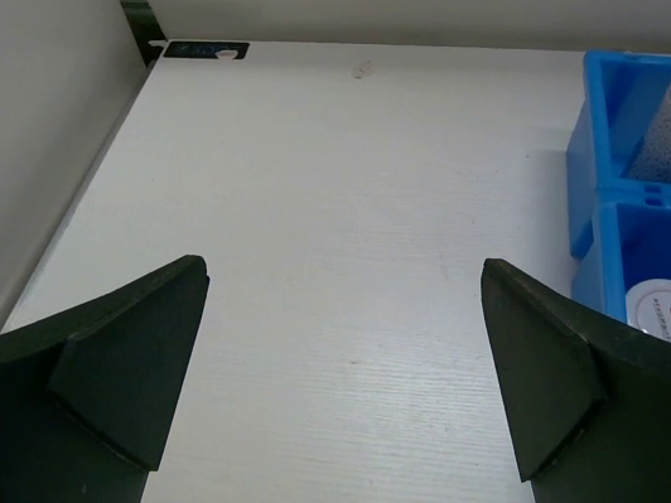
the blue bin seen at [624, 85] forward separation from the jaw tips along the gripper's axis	27.9 cm
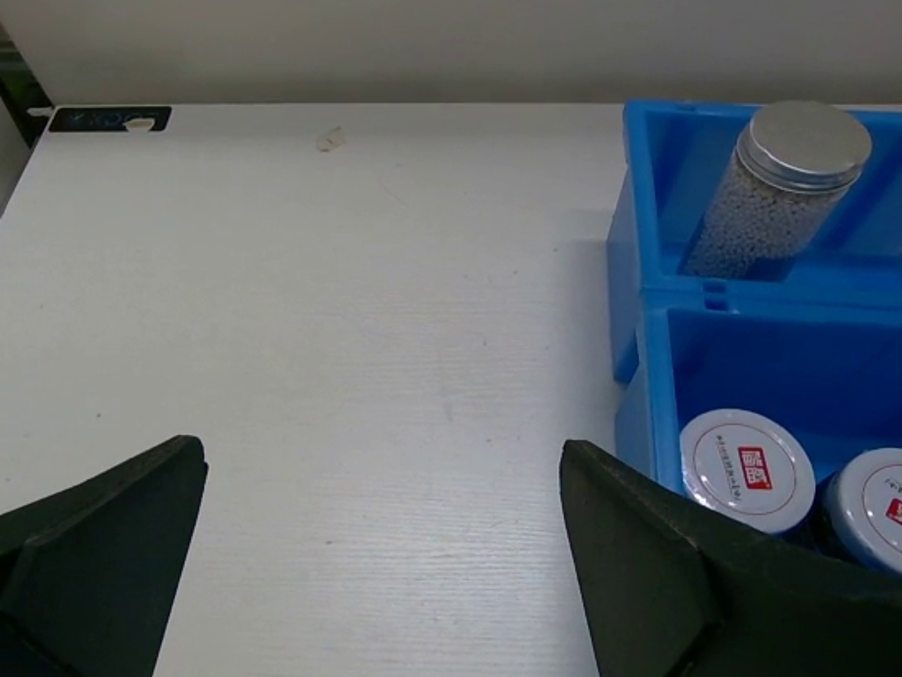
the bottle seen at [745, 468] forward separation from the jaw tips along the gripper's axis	7.1 cm
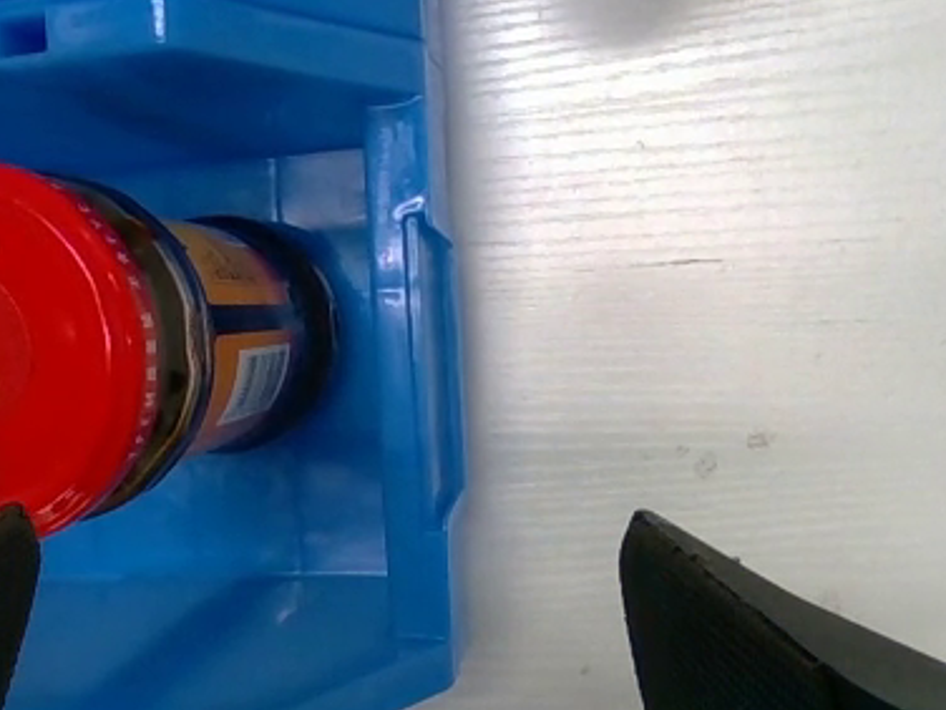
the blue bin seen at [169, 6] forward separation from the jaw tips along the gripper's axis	8.9 cm
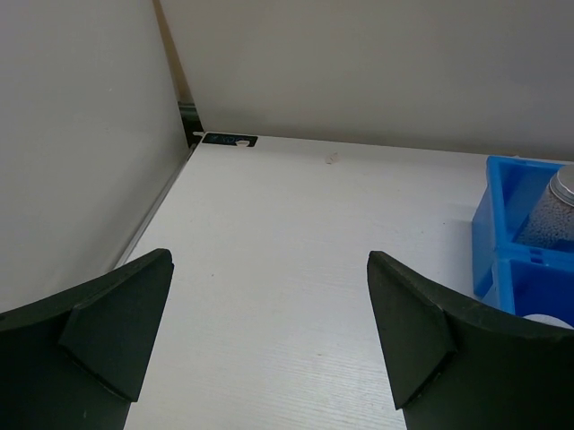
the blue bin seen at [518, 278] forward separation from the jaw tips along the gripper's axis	10.1 cm
